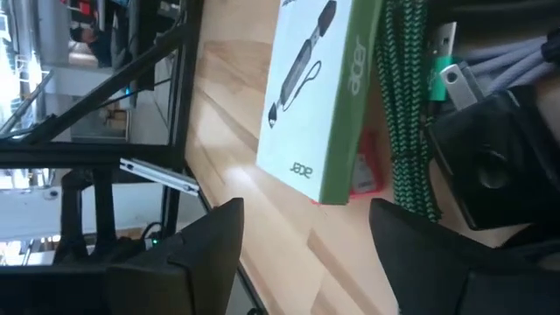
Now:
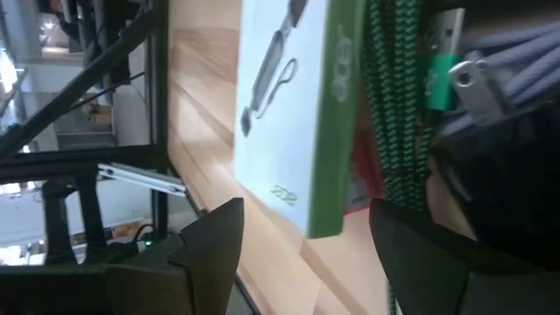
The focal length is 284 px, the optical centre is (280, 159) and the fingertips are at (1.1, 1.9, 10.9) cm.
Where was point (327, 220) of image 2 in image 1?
[336, 191]
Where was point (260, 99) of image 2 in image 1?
[287, 94]
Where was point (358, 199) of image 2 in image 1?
[364, 183]
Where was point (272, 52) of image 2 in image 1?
[302, 55]
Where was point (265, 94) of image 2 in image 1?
[293, 89]
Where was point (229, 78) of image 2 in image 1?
[254, 84]
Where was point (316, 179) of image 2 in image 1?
[331, 154]
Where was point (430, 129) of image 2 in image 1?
[431, 117]
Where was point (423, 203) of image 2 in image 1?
[427, 182]
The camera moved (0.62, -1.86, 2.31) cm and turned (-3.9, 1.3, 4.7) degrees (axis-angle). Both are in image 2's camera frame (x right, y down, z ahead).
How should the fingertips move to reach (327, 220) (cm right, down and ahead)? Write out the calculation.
In image 1: (336, 191)
Lens distortion: small
Without the rotation = (336, 191) rotated by (3.9, -1.3, -4.7) degrees = (331, 167)
Shift in y = 167 - 220 = -53 px
Pixels from centre = 167 - 159 = 8 px
Depth = (focal length * move down - pixels from centre * move ahead) / shift = (284 * (-1.86) - 8 * 2.31) / (-53) = (-528.24 - 18.48) / (-53) = -546.72 / (-53) = 10.3 cm
Right of the camera = (x - centre x) * depth / focal length = (327 - 280) * 10.3 / 284 = 1.7 cm
Down from the camera = (y - centre y) * depth / focal length = (220 - 159) * 10.3 / 284 = 2.2 cm
From the fingertips = (right, down, depth) - fingertips = (1.7, 2.2, 10.3) - (1.1, 1.9, 10.9) = (0.6, 0.3, -0.6) cm
Would closing now pinch that exact spot? yes
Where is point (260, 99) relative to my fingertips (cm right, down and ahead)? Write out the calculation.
In image 1: (287, 94)
Lens distortion: small
Without the rotation = (287, 94) rotated by (3.9, -1.3, -4.7) degrees = (274, 73)
Shift in y = 73 - 99 = -26 px
Pixels from centre = 73 - 159 = -86 px
Depth = (focal length * move down - pixels from centre * move ahead) / shift = (284 * (-1.86) - (-86) * 2.31) / (-26) = (-528.24 - (-198.66)) / (-26) = -329.58 / (-26) = 12.7 cm
Right of the camera = (x - centre x) * depth / focal length = (260 - 280) * 12.7 / 284 = -0.9 cm
Down from the camera = (y - centre y) * depth / focal length = (99 - 159) * 12.7 / 284 = -2.7 cm
From the fingertips = (right, down, depth) - fingertips = (-0.9, -2.7, 12.7) - (1.1, 1.9, 10.9) = (-2.0, -4.6, 1.8) cm
Would closing now pinch that exact spot? no
